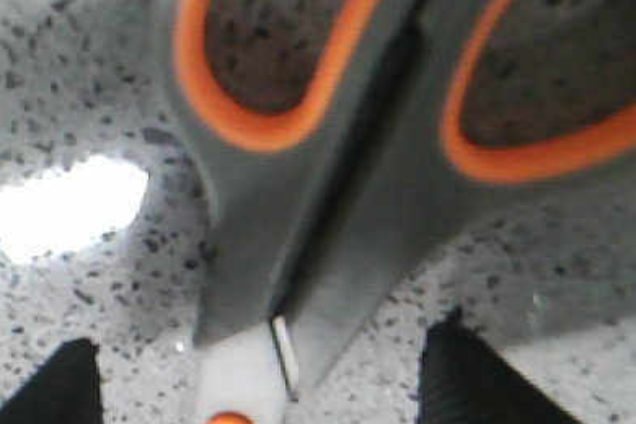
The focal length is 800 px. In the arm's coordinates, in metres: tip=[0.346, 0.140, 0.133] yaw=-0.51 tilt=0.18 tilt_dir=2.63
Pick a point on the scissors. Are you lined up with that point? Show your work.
Scissors: pixel (336, 191)
Spot straight below the gripper: (284, 339)
Offset right in the picture ≈ 0.009 m
Offset up in the picture ≈ 0.025 m
Picture right, in the arm's axes = (cos(yaw), sin(yaw)) = (cos(-0.51), sin(-0.51)) = (0.873, -0.488)
Picture up, in the arm's axes = (-sin(yaw), cos(yaw)) = (0.488, 0.873)
Move = offset right * picture right + offset up * picture up = 0.009 * (0.873, -0.488) + 0.025 * (0.488, 0.873) = (0.020, 0.017) m
New position = tip + move = (0.346, 0.140) + (0.020, 0.017) = (0.366, 0.157) m
Distance to move = sqrt(0.020^2 + 0.017^2) = 0.026 m
Lined up (within 0.02 m)? 0.026 >= 0.02, so no
